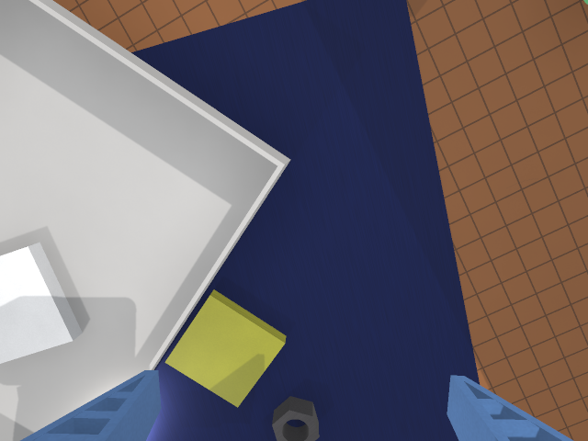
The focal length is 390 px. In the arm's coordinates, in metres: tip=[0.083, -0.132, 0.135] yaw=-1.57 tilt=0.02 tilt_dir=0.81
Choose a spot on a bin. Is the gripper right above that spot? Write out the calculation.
Bin: at (111, 202)
Spot straight below the gripper: (306, 258)
Offset right in the picture ≈ -0.112 m
Offset up in the picture ≈ 0.032 m
Picture right, in the arm's axes = (cos(yaw), sin(yaw)) = (cos(-1.57), sin(-1.57)) = (0.001, -1.000)
Picture up, in the arm's axes = (-sin(yaw), cos(yaw)) = (1.000, 0.001)
Move = offset right × picture right + offset up × picture up = -0.112 × (0.001, -1.000) + 0.032 × (1.000, 0.001) = (0.032, 0.112) m
Goal = tip + move = (0.083, -0.132) + (0.032, 0.112) = (0.115, -0.020) m
Length of the move = √(0.032² + 0.112²) = 0.116 m
Lined up (within 0.02 m)? 0.116 ≥ 0.02, so no
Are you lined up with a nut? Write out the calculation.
Nut: at (299, 412)
Spot straight below the gripper: (306, 258)
Offset right in the picture ≈ -0.004 m
Offset up in the picture ≈ -0.092 m
Picture right, in the arm's axes = (cos(yaw), sin(yaw)) = (cos(-1.57), sin(-1.57)) = (0.001, -1.000)
Picture up, in the arm's axes = (-sin(yaw), cos(yaw)) = (1.000, 0.001)
Move = offset right × picture right + offset up × picture up = -0.004 × (0.001, -1.000) + (-0.092) × (1.000, 0.001) = (-0.092, 0.004) m
Goal = tip + move = (0.083, -0.132) + (-0.092, 0.004) = (-0.009, -0.128) m
Length of the move = √((-0.092)² + 0.004²) = 0.092 m
Lined up (within 0.02 m)? 0.092 ≥ 0.02, so no
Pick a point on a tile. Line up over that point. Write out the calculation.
Tile: at (226, 348)
Spot straight below the gripper: (306, 258)
Offset right in the picture ≈ -0.047 m
Offset up in the picture ≈ -0.054 m
Picture right, in the arm's axes = (cos(yaw), sin(yaw)) = (cos(-1.57), sin(-1.57)) = (0.001, -1.000)
Picture up, in the arm's axes = (-sin(yaw), cos(yaw)) = (1.000, 0.001)
Move = offset right × picture right + offset up × picture up = -0.047 × (0.001, -1.000) + (-0.054) × (1.000, 0.001) = (-0.054, 0.047) m
Goal = tip + move = (0.083, -0.132) + (-0.054, 0.047) = (0.029, -0.085) m
Length of the move = √((-0.054)² + 0.047²) = 0.072 m
Lined up to begin with (within 0.02 m)? 0.072 ≥ 0.02, so no
